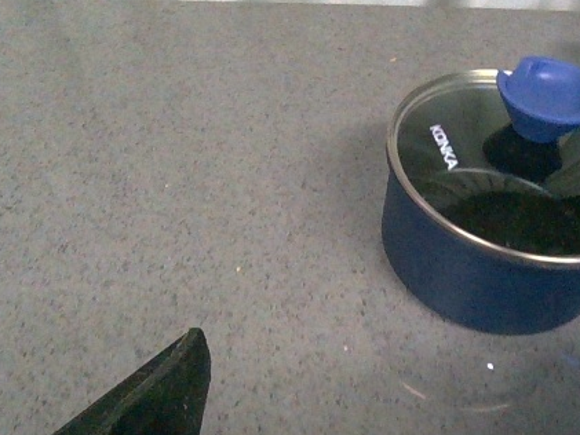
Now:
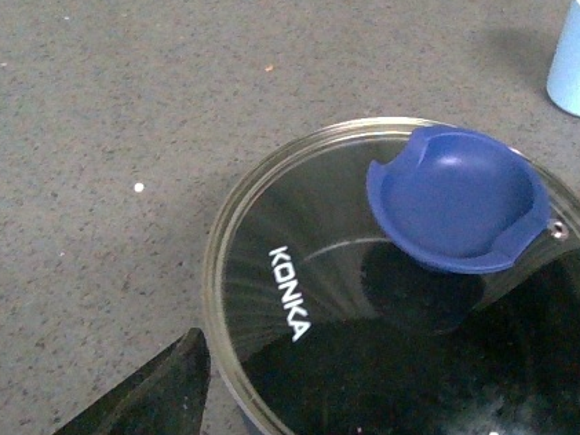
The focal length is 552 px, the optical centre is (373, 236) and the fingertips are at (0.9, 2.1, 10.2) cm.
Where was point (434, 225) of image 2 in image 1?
[537, 103]
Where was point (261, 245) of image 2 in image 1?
[423, 124]
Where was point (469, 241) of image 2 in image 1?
[557, 112]
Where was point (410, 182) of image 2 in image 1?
[522, 83]
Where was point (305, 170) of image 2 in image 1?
[444, 97]
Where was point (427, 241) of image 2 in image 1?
[534, 110]
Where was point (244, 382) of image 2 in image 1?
[416, 192]
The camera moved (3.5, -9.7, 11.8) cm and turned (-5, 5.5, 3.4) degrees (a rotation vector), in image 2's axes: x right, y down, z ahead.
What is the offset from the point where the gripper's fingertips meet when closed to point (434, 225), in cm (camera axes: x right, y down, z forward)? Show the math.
In image 1: (537, 103)
Lens distortion: small
With the camera's turn undone = (537, 103) rotated by (5, -5.5, -3.4) degrees = (475, 46)
Parallax in y = 46 - 225 = -179 px
Pixels from centre = 46 - 236 = -190 px
Depth = (focal length * move down - pixels from centre * move ahead) / parallax = (552 * (-9.7) - (-190) * 11.8) / (-179) = (-5354.4 - (-2242)) / (-179) = -3112.4 / (-179) = 17.4 cm
Right of the camera = (x - centre x) * depth / focal length = (434 - 373) * 17.4 / 552 = 1.9 cm
Down from the camera = (y - centre y) * depth / focal length = (225 - 236) * 17.4 / 552 = -0.3 cm
Offset = (right, down, depth) - fingertips = (1.9, -0.3, 17.4) - (0.9, 2.1, 10.2) = (1.0, -2.4, 7.2) cm
Between the fingers? no
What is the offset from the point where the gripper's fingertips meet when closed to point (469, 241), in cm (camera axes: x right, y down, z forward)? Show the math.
In image 1: (557, 112)
Lens distortion: small
With the camera's turn undone = (557, 112) rotated by (5, -5.5, -3.4) degrees = (494, 55)
Parallax in y = 55 - 241 = -186 px
Pixels from centre = 55 - 236 = -181 px
Depth = (focal length * move down - pixels from centre * move ahead) / parallax = (552 * (-9.7) - (-181) * 11.8) / (-186) = (-5354.4 - (-2135.8)) / (-186) = -3218.6 / (-186) = 17.3 cm
Right of the camera = (x - centre x) * depth / focal length = (469 - 373) * 17.3 / 552 = 3.0 cm
Down from the camera = (y - centre y) * depth / focal length = (241 - 236) * 17.3 / 552 = 0.2 cm
Offset = (right, down, depth) - fingertips = (3.0, 0.2, 17.3) - (0.9, 2.1, 10.2) = (2.1, -1.9, 7.1) cm
Between the fingers? no
